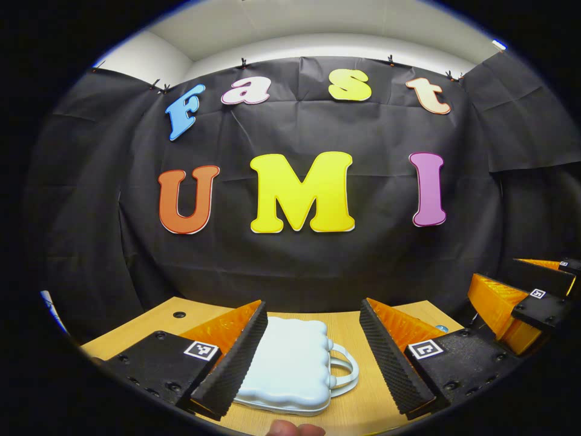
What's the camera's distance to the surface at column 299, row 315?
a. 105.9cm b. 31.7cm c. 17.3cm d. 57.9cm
d. 57.9cm
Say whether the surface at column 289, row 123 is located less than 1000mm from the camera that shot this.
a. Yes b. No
a. Yes
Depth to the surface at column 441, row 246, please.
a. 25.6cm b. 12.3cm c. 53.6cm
c. 53.6cm
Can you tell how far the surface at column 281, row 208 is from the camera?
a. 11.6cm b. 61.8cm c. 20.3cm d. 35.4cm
b. 61.8cm
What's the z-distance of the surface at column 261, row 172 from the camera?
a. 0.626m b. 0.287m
a. 0.626m
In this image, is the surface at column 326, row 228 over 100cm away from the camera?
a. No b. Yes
a. No
